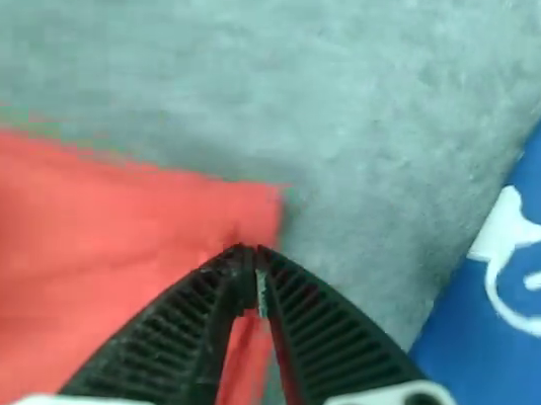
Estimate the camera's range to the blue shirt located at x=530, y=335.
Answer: 12.3 cm
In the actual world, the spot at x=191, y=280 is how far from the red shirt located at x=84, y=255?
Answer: 3.7 cm
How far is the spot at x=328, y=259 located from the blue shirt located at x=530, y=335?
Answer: 5.8 cm
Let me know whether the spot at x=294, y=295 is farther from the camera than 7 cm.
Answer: yes
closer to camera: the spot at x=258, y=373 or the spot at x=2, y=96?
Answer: the spot at x=2, y=96
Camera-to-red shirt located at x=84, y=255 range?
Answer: 13.0 cm
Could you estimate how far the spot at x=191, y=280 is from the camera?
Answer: 11.3 cm
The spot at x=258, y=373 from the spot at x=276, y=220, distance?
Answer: 5.3 cm
